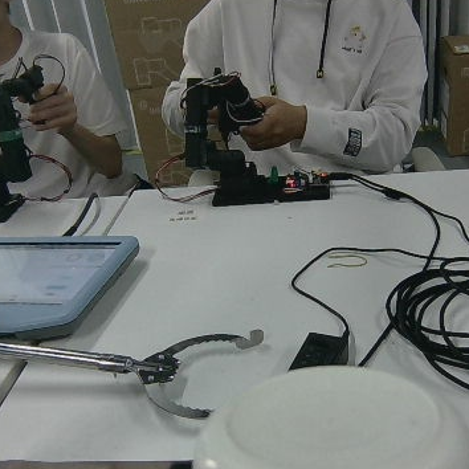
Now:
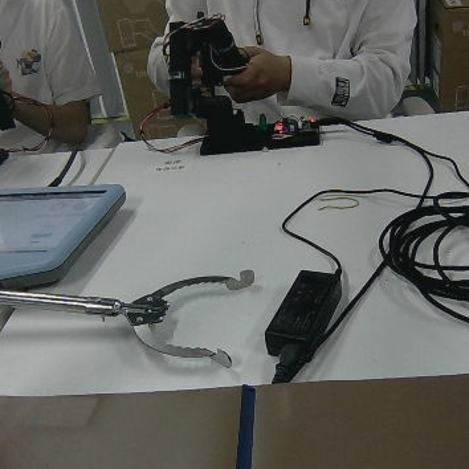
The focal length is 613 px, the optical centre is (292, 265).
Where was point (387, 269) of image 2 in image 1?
[394, 332]
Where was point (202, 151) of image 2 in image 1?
[214, 202]
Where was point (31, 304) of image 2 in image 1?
[44, 358]
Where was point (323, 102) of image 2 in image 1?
[335, 151]
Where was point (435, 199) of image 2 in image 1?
[441, 262]
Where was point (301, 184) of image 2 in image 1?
[311, 240]
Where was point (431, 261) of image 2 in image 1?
[437, 326]
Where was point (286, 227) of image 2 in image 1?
[296, 284]
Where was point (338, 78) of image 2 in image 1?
[351, 129]
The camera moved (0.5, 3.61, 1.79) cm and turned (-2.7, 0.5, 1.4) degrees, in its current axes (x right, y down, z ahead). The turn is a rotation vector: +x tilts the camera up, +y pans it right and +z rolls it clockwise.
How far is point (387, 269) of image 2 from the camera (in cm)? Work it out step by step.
In image 1: (394, 332)
Lens distortion: small
Without the rotation = (394, 332) rotated by (2.7, -0.5, -1.4) degrees = (389, 300)
Disparity in y = 300 - 269 = 31 px
Pixels from centre = 300 - 265 = 35 px
Depth = (focal length · move down - pixels from centre · move ahead) / disparity = (613 · 3.61 - 35 · 1.79) / 31 = (2212.93 - 62.65) / 31 = 2150.28 / 31 = 69.4 cm
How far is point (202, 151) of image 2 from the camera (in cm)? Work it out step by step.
In image 1: (214, 202)
Lens distortion: small
Without the rotation = (214, 202) rotated by (2.7, -0.5, -1.4) degrees = (206, 175)
Disparity in y = 175 - 151 = 24 px
Pixels from centre = 175 - 265 = -90 px
Depth = (focal length · move down - pixels from centre · move ahead) / disparity = (613 · 3.61 - (-90) · 1.79) / 24 = (2212.93 - (-161.1)) / 24 = 2374.03 / 24 = 98.9 cm
